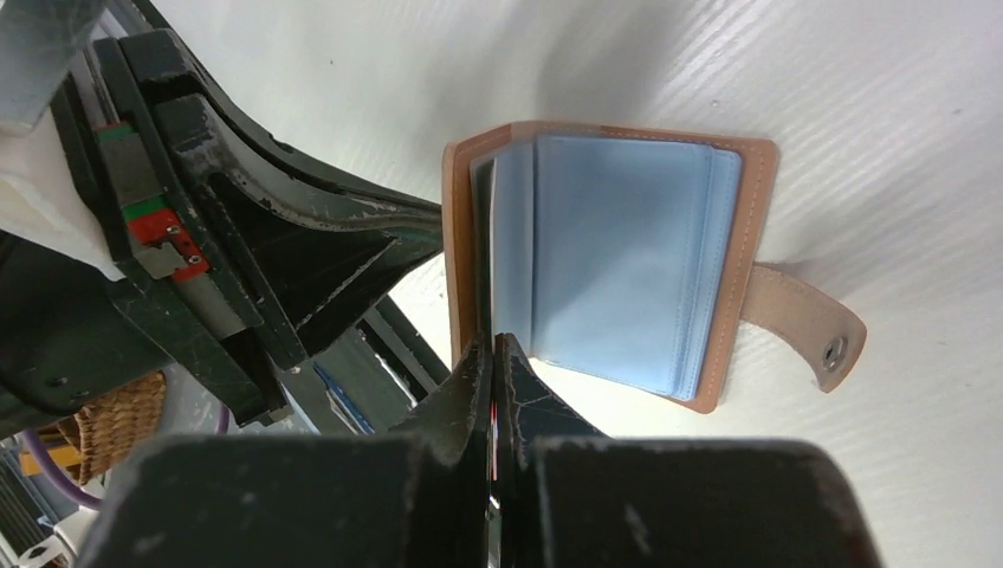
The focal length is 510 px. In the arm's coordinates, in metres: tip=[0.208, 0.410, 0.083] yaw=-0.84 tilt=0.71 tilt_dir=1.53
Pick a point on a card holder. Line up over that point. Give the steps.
Card holder: pixel (705, 284)
Spot straight below the gripper: (578, 274)
Gap right in the image ≈ 0.044 m
Gap up in the image ≈ 0.003 m
Image right, in the arm's axes = (cos(yaw), sin(yaw)) = (cos(-0.84), sin(-0.84)) = (0.667, -0.745)
Image up, in the arm's axes = (-sin(yaw), cos(yaw)) = (0.745, 0.667)
Move = gap right * image right + gap up * image up = 0.044 * (0.667, -0.745) + 0.003 * (0.745, 0.667) = (0.032, -0.031) m
Target = tip + move = (0.208, 0.410) + (0.032, -0.031) = (0.240, 0.379) m
Length of the move = sqrt(0.032^2 + (-0.031)^2) = 0.045 m
Lined up before the move (within 0.02 m)? 0.045 >= 0.02, so no
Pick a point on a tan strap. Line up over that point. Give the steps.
Tan strap: pixel (784, 307)
Spot straight below the gripper: (578, 274)
Gap right in the image ≈ 0.070 m
Gap up in the image ≈ 0.000 m
Image right, in the arm's axes = (cos(yaw), sin(yaw)) = (cos(-0.84), sin(-0.84)) = (0.667, -0.745)
Image up, in the arm's axes = (-sin(yaw), cos(yaw)) = (0.745, 0.667)
Move = gap right * image right + gap up * image up = 0.070 * (0.667, -0.745) + 0.000 * (0.745, 0.667) = (0.047, -0.052) m
Target = tip + move = (0.208, 0.410) + (0.047, -0.052) = (0.255, 0.358) m
Length of the move = sqrt(0.047^2 + (-0.052)^2) = 0.070 m
Lined up before the move (within 0.02 m)? 0.070 >= 0.02, so no
